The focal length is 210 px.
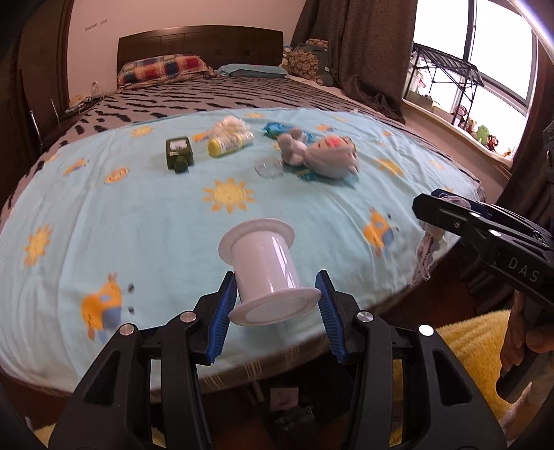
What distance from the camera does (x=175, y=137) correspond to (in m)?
0.370

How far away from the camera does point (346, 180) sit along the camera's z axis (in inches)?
11.55

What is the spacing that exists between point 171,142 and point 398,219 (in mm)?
354

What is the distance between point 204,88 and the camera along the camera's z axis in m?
0.862

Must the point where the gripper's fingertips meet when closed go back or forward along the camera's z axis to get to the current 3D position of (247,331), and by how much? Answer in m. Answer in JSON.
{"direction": "forward", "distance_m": 0.022}

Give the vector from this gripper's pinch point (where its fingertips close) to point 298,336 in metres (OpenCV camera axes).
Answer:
(0.019, 0.067, 0.041)

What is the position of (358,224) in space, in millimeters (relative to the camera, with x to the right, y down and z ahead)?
(91, 1, 228)

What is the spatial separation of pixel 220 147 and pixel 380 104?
125.3cm

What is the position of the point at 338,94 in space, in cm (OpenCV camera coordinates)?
(42.2, -88.0, 122.8)

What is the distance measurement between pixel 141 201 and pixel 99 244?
0.076 meters

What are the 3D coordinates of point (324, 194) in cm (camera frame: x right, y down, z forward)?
(6.0, -3.7, 26.3)

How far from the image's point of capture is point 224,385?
0.162 metres

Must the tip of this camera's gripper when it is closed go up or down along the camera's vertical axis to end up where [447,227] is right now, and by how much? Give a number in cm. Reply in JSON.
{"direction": "up", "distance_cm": 3.2}

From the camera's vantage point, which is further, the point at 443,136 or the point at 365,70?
the point at 365,70

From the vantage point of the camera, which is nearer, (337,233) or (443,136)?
(337,233)

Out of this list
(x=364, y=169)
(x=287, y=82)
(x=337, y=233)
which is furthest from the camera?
(x=287, y=82)

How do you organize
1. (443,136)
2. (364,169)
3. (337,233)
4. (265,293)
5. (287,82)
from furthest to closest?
(287,82), (443,136), (364,169), (337,233), (265,293)

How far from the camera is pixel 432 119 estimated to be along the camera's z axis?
2.907 ft

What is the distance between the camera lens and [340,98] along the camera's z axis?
1.062 meters

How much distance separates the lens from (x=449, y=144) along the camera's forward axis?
84.4 centimetres

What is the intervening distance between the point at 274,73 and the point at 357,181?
61.87 inches

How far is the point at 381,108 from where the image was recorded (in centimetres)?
108.5

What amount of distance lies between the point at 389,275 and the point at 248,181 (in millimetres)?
208

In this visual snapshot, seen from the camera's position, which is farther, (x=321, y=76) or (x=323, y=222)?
(x=321, y=76)

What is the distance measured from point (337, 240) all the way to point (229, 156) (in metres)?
0.216

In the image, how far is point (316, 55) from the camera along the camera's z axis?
132.8 cm

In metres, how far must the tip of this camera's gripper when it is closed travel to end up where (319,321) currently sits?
0.083
